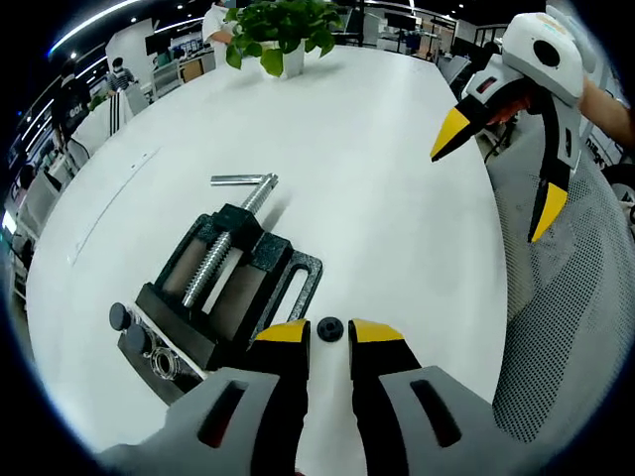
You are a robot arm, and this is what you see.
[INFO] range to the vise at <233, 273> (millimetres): 136
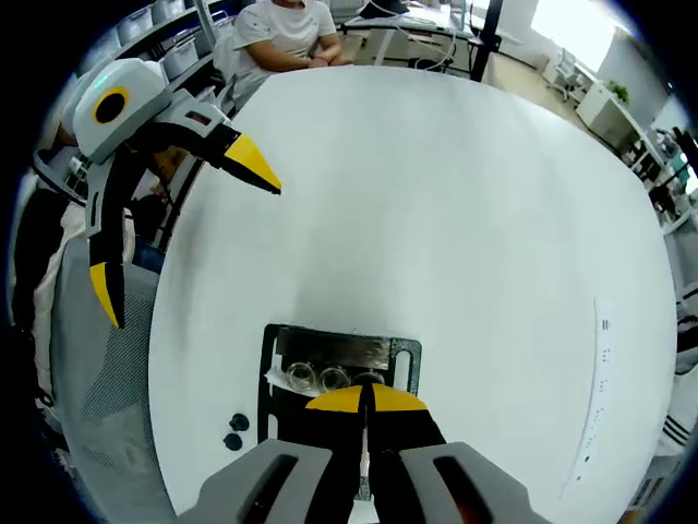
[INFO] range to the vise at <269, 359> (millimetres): 187
